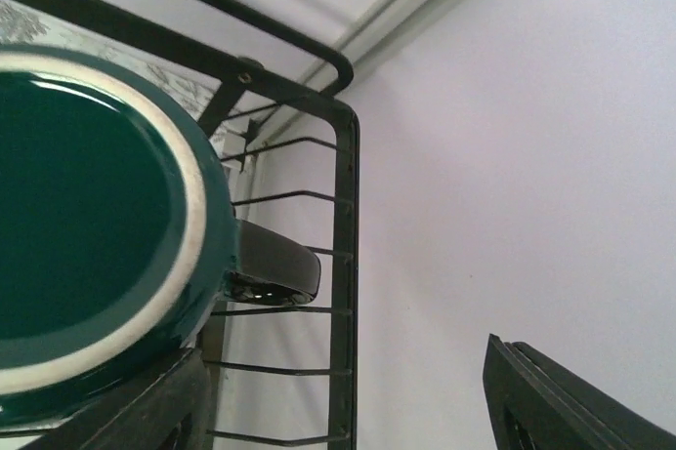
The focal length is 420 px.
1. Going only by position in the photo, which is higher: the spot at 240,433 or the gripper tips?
The gripper tips are higher in the photo.
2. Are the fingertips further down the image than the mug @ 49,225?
Yes.
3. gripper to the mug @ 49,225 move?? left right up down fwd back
Roughly 6.4 cm to the left, 3.3 cm up and 0.5 cm forward.
